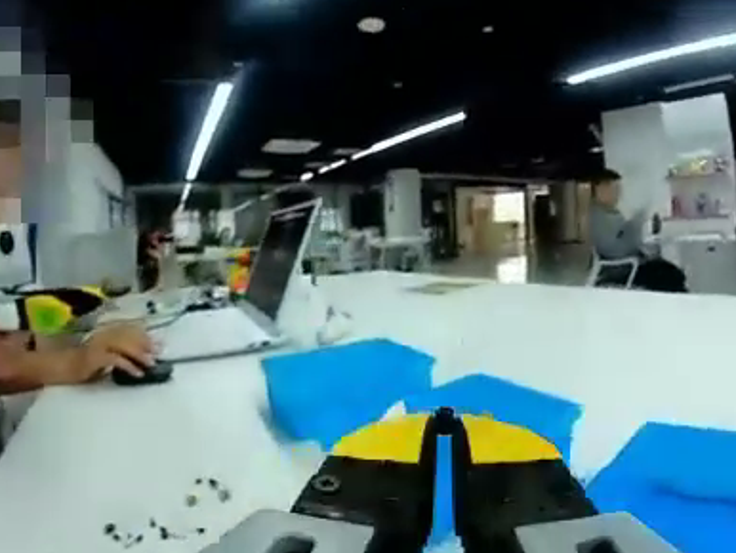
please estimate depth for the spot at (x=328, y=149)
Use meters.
Roughly 5.32 metres.

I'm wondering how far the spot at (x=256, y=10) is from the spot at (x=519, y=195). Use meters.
It comes to 3.44 metres.

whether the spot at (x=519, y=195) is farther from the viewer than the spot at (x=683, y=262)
Yes.

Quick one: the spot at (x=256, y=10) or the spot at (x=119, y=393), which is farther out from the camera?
The spot at (x=256, y=10) is farther.

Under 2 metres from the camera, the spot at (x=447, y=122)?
No.

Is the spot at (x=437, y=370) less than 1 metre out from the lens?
Yes.

